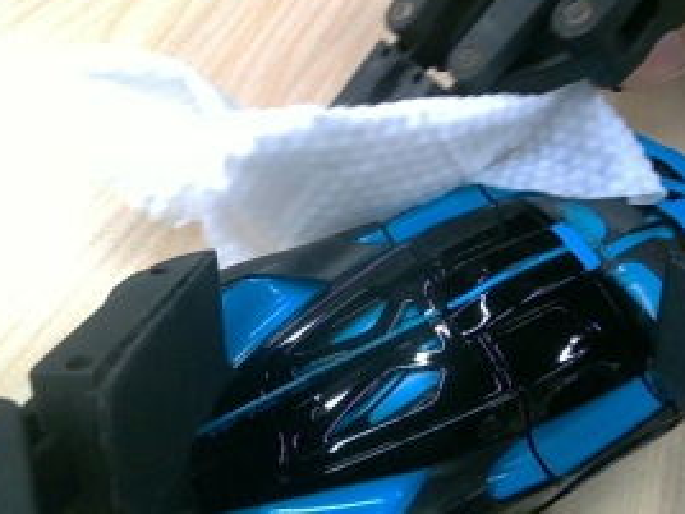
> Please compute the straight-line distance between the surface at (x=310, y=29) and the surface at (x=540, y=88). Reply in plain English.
Measured point to point, the surface at (x=310, y=29) and the surface at (x=540, y=88) are 0.117 meters apart.
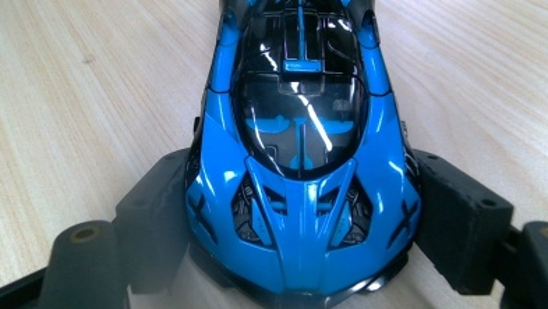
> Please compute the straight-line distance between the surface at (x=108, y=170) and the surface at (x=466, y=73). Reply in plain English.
Measured point to point, the surface at (x=108, y=170) and the surface at (x=466, y=73) are 0.158 meters apart.
